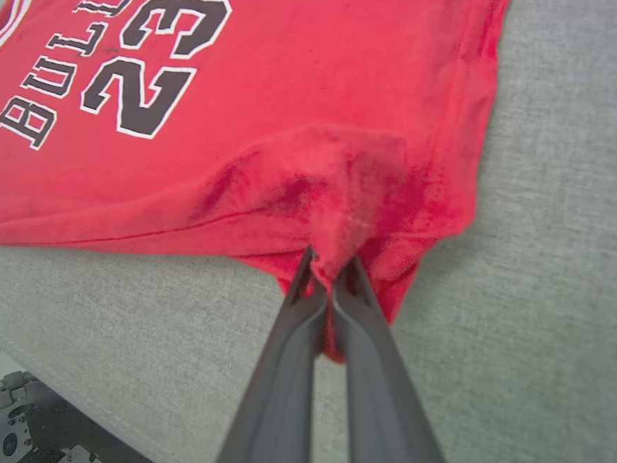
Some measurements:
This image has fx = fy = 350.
Q: Distance of the spot at 159,365 from the lens?
A: The spot at 159,365 is at a depth of 15.6 centimetres.
Q: quick check: the spot at 503,119 or the spot at 280,35 closer to cam?
A: Of the two, the spot at 503,119 and the spot at 280,35, the one nearest the camera is the spot at 503,119.
Q: Checking: how far is the spot at 36,110 from my camera right now?
A: The range from the camera to the spot at 36,110 is 23.7 centimetres.
Q: Is the spot at 328,57 more distant from the camera than 40 centimetres? Answer yes or no.
A: no
Q: how far is the spot at 159,365 from the spot at 36,110 in real life
A: The distance of the spot at 36,110 from the spot at 159,365 is about 20.0 centimetres.
Q: Give me the difference in range between the spot at 217,375 and the spot at 507,168, the first being farther.
A: The extra depth of the spot at 217,375 over the spot at 507,168 is 2.5 centimetres.
